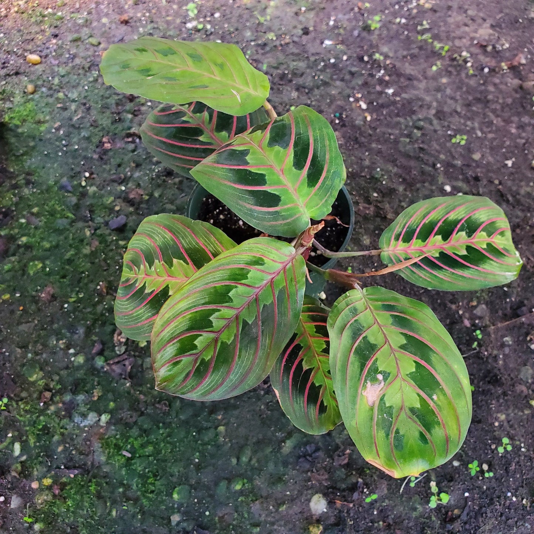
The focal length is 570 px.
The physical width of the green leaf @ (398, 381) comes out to 65 millimetres.
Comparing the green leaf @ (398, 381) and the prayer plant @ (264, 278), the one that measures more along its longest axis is the prayer plant.
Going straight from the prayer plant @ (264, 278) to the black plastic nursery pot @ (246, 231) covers 113 millimetres.
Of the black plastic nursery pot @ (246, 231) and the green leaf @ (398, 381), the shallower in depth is the green leaf.
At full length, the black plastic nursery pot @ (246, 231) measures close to 113 millimetres.
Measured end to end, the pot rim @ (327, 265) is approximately 113 millimetres.
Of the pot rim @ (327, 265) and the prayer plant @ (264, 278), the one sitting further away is the pot rim.
